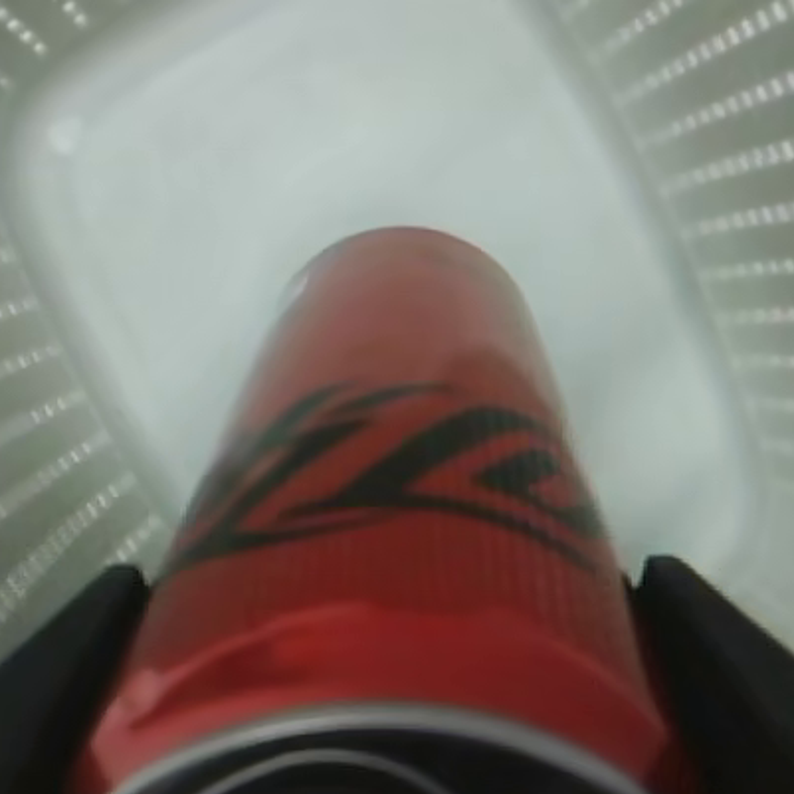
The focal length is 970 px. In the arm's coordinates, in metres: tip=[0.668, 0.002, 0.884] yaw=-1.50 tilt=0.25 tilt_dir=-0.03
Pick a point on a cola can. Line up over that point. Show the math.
Cola can: pixel (391, 496)
Spot straight below the gripper: (396, 642)
Offset right in the image ≈ -0.002 m
Offset up in the image ≈ 0.026 m
Image right, in the arm's axes = (cos(yaw), sin(yaw)) = (cos(-1.50), sin(-1.50)) = (0.071, -0.997)
Image up, in the arm's axes = (-sin(yaw), cos(yaw)) = (0.997, 0.071)
Move = offset right × image right + offset up × image up = -0.002 × (0.071, -0.997) + 0.026 × (0.997, 0.071) = (0.026, 0.004) m
New position = tip + move = (0.668, 0.002) + (0.026, 0.004) = (0.694, 0.006) m
Length of the move = √(0.026² + 0.004²) = 0.026 m
Already lined up (within 0.02 m)? 0.026 ≥ 0.02, so no
